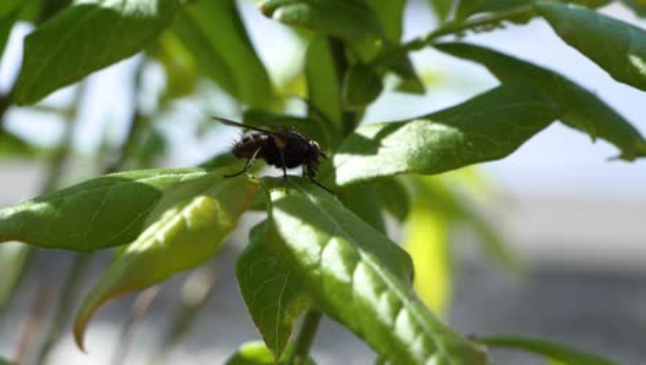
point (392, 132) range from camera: 6.8 inches
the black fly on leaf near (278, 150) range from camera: 6.9 inches
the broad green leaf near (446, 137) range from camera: 6.7 inches
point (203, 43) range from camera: 8.5 inches
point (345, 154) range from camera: 6.9 inches
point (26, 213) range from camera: 6.3 inches
